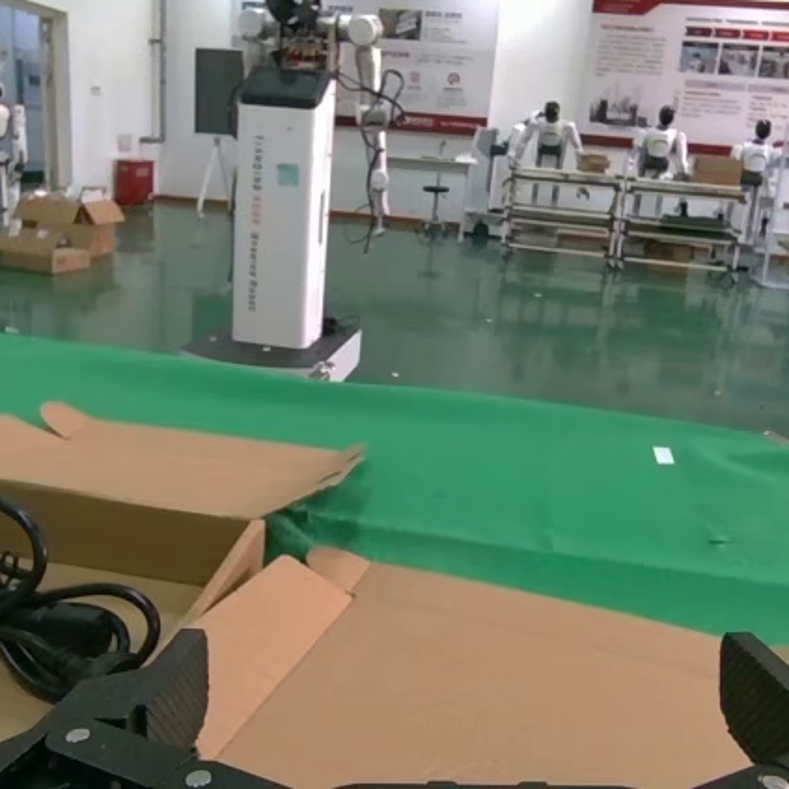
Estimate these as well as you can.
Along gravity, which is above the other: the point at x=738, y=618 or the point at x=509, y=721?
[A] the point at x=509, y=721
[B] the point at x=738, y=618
A
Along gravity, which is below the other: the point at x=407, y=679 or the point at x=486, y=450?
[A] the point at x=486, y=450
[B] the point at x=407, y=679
A
